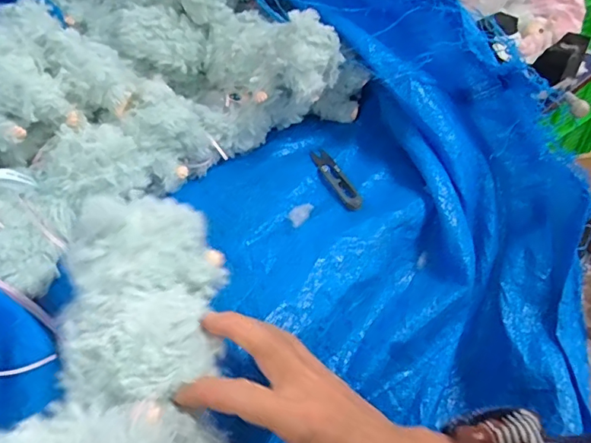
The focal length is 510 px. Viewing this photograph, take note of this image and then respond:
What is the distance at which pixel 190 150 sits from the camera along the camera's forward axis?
482 mm

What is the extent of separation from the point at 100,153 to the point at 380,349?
11.33 inches

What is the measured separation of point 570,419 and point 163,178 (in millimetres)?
420

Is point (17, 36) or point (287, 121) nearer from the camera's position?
point (17, 36)

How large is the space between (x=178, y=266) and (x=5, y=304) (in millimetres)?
121

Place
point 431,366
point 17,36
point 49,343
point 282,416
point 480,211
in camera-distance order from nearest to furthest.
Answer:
point 282,416 → point 49,343 → point 17,36 → point 431,366 → point 480,211

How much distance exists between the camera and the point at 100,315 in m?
0.309

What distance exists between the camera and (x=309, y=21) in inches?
19.00

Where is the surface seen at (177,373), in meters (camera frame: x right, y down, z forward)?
(-0.065, 0.084, 0.300)

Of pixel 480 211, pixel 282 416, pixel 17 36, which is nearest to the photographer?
pixel 282 416

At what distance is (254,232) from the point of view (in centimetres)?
46.0

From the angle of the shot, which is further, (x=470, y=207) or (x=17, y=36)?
(x=470, y=207)

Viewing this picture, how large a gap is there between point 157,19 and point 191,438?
0.397 meters

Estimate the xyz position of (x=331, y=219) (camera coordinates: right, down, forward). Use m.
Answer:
(0.034, -0.002, 0.477)

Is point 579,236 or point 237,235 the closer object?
point 237,235

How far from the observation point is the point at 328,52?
1.613ft

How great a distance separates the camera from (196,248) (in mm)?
361

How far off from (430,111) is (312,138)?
0.140 metres

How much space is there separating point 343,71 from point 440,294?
10.60 inches

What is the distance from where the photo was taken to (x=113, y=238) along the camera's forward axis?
33.6 centimetres

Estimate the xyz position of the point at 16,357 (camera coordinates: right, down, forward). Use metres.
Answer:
(-0.172, 0.083, 0.338)

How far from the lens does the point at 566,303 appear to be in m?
0.510

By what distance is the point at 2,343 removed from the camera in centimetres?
35.5
